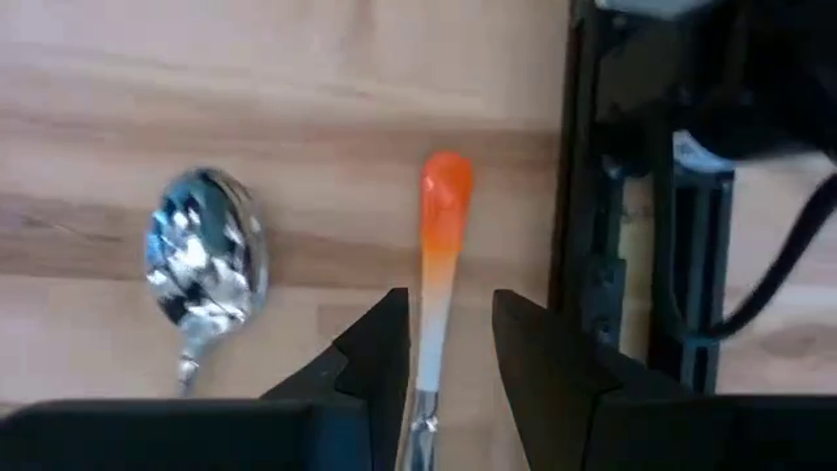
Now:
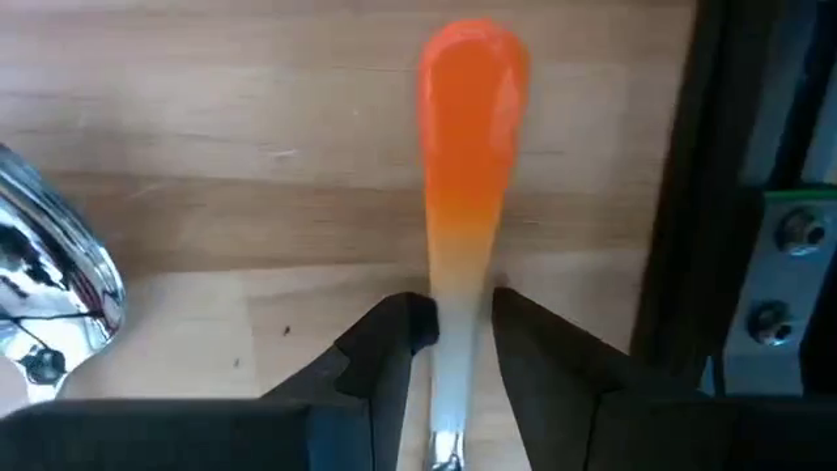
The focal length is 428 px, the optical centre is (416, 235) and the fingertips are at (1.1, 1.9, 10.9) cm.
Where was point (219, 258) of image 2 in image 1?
[308, 280]
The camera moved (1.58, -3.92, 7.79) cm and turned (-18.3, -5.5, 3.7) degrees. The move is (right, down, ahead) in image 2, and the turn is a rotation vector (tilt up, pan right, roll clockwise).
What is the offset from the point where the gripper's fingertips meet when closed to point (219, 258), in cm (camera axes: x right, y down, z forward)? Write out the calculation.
In image 1: (308, 280)
Lens distortion: small
With the camera's turn undone = (308, 280) rotated by (18.3, 5.5, -3.7) degrees = (348, 148)
Shift in x = 348 - 219 = 129 px
Pixels from centre = 348 - 416 = -68 px
Depth = (focal length · move right - pixels from centre · move ahead) / shift = (428 · 1.58 - (-68) · 7.79) / 129 = (676.24 - (-529.72)) / 129 = 1205.96 / 129 = 9.3 cm
Right of the camera = (x - centre x) · depth / focal length = (219 - 416) · 9.3 / 428 = -4.3 cm
Down from the camera = (y - centre y) · depth / focal length = (258 - 235) · 9.3 / 428 = 0.5 cm
Offset = (right, down, depth) - fingertips = (-4.3, 0.5, 9.3) - (1.1, 1.9, 10.9) = (-5.4, -1.4, -1.6) cm
Would closing now pinch that exact spot? no
